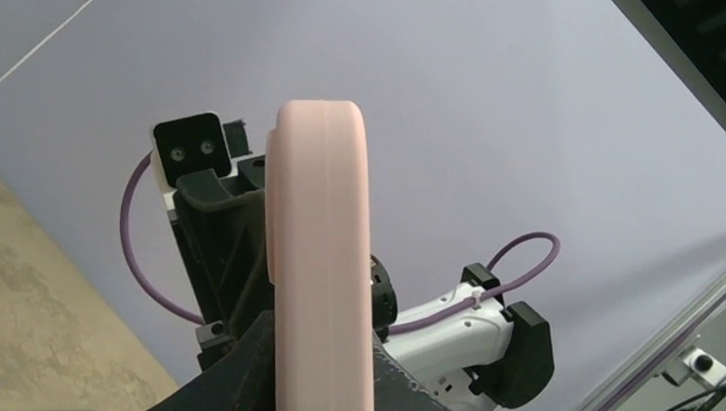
1. For the log: distance between pixel 247,34 and the case at 319,239?
[A] 0.849 metres
[B] 0.151 metres
[C] 0.477 metres
[D] 0.268 metres
A
2. Which is closer to where the photo was taken from, pixel 247,34 or the case at 319,239?
[A] the case at 319,239
[B] pixel 247,34
A
3. What depth would a depth sensor at the camera report for pixel 720,5?
[A] 19.946 metres
[B] 9.588 metres
[C] 2.216 metres
[D] 4.609 metres
C
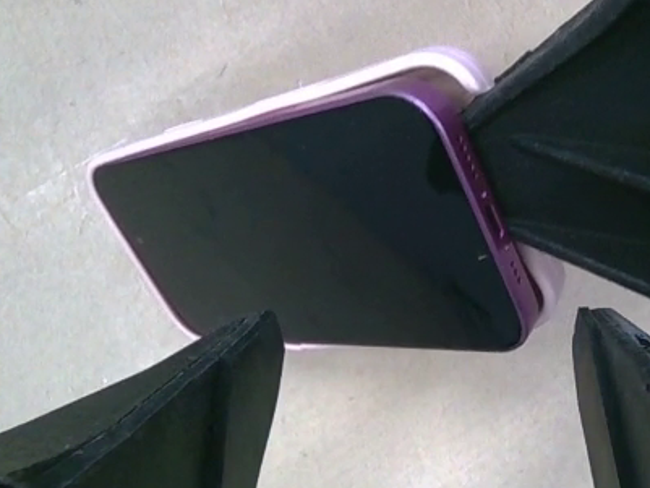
4. For the log: distance between pixel 412,404 and the pale pink case at 436,62?
[A] 0.304 metres
[B] 0.212 metres
[C] 0.148 metres
[D] 0.437 metres
C
5. Which is closer to where the photo was taken from, pixel 412,404 or the purple phone at 320,226?
[A] the purple phone at 320,226
[B] pixel 412,404
A
6. What depth would a depth sensor at the camera report for the pale pink case at 436,62?
[A] 0.106 metres
[B] 0.151 metres
B
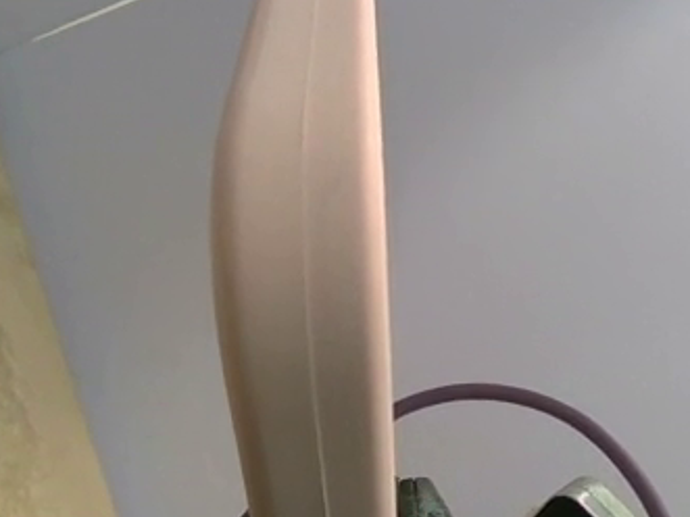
7. For the log: distance between pixel 403,238 and the pink case at 309,294?
[A] 0.765 metres
[B] 1.470 metres
[C] 0.398 metres
A
8. Which is closer to where the photo was taken from, pixel 651,392 or the pink case at 309,294?
[A] the pink case at 309,294
[B] pixel 651,392
A
9. What depth would a depth sensor at the camera report for pixel 453,457?
[A] 0.077 metres
[B] 0.360 metres
[C] 0.166 metres
[D] 0.780 metres
D
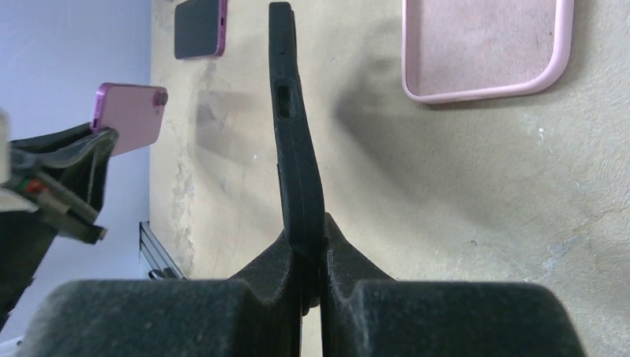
10. For the log: distance between the empty pink case at 488,41 and the empty black phone case at 294,124?
[A] 0.105 metres
[B] 0.061 metres
A
11. Which is closer to where the photo was taken from, pixel 234,69 or the empty pink case at 488,41?
[A] pixel 234,69
[B] the empty pink case at 488,41
B
12. What depth would a depth sensor at the camera report for pixel 331,5?
[A] 0.123 metres
[B] 0.242 metres
B
